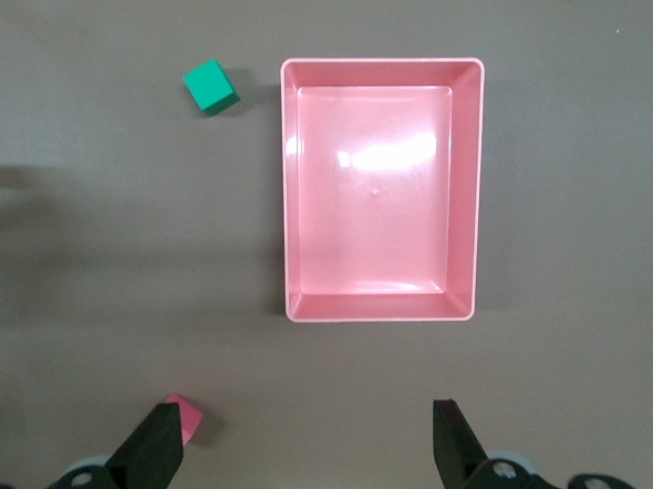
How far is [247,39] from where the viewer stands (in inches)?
23.39

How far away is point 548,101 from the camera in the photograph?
597 millimetres

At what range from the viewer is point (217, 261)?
64.0 cm

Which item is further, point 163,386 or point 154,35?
point 163,386

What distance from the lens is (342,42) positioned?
59.2 cm

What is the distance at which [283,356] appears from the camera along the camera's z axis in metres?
0.660

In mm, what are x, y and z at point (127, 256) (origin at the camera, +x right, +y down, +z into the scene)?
(-296, 17, 642)

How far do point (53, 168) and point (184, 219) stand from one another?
0.201 meters

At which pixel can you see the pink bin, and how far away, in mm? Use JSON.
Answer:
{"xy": [474, 183], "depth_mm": 538}

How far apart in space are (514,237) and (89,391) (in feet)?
2.285

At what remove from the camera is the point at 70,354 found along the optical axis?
0.666 metres

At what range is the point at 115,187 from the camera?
24.69 inches

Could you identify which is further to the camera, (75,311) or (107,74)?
(75,311)

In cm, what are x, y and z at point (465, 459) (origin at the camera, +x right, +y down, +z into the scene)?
(3.7, 5.8, 11.2)

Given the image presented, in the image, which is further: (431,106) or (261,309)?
(261,309)

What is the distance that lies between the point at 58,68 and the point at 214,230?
31.0cm

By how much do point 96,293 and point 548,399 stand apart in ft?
2.361

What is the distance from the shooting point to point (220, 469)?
2.264ft
